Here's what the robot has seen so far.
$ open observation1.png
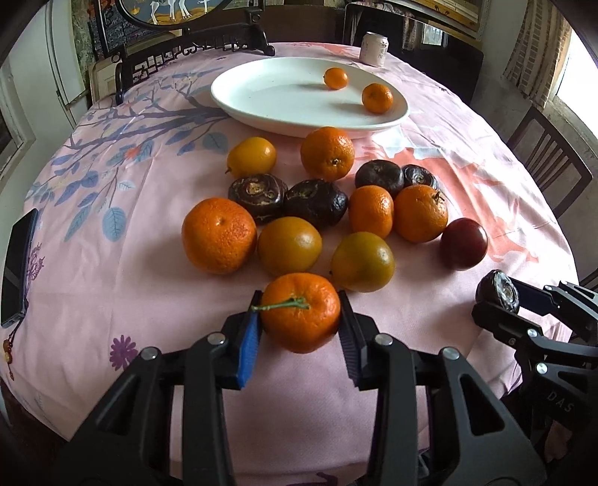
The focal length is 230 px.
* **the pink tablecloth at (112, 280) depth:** 128 mm.
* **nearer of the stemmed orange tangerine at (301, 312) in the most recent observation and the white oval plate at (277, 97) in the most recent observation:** The stemmed orange tangerine.
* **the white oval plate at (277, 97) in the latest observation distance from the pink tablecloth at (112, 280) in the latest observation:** 279 mm.
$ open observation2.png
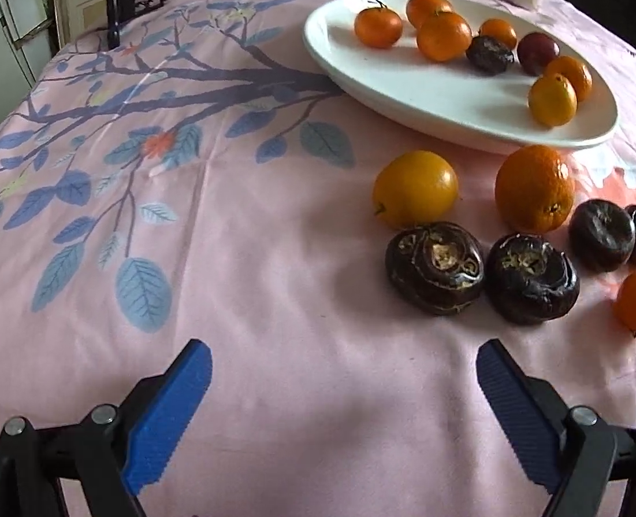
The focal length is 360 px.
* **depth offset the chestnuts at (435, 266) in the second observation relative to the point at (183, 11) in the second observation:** -228 mm.
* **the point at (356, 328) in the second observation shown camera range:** 141 mm.
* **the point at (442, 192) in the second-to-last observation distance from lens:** 196 mm.
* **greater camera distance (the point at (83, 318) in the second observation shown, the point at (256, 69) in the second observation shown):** The point at (256, 69) in the second observation shown.
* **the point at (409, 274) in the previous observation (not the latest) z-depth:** 148 mm.
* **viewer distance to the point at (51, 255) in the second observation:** 167 mm.
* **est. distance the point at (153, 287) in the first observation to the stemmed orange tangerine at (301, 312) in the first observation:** 105 mm.
